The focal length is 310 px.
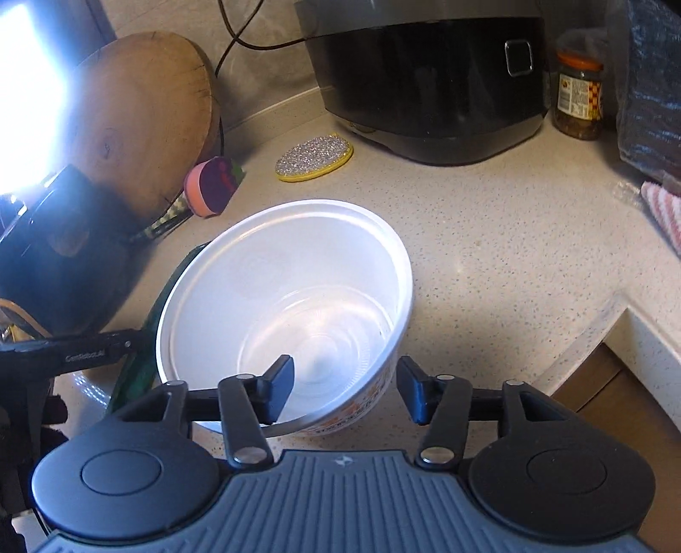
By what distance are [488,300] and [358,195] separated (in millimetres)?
170

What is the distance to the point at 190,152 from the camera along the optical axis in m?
0.384

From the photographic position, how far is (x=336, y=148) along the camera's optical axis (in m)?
0.377

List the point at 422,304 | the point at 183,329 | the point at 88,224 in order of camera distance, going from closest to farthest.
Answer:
the point at 183,329 < the point at 422,304 < the point at 88,224

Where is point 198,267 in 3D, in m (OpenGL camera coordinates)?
(-0.085, 0.014, -0.173)

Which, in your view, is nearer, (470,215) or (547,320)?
(547,320)

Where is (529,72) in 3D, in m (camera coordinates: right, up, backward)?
(0.210, 0.245, -0.246)

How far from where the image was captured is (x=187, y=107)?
35.2cm

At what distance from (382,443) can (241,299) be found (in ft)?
0.382

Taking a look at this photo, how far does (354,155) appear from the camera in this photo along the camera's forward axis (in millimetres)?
366

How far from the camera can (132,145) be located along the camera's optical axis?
14.06 inches

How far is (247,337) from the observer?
0.186 meters

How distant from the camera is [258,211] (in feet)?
1.087

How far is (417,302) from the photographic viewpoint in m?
0.207

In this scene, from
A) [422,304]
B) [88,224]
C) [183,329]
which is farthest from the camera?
[88,224]

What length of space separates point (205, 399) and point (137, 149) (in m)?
0.454

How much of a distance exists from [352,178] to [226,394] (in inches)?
11.45

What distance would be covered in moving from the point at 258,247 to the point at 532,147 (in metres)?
0.345

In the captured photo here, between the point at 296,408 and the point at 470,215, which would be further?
the point at 470,215

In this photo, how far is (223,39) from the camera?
333mm

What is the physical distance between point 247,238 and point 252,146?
39.8 cm

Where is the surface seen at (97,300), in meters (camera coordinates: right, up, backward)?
(-0.301, -0.012, -0.303)

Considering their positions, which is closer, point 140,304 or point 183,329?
point 183,329
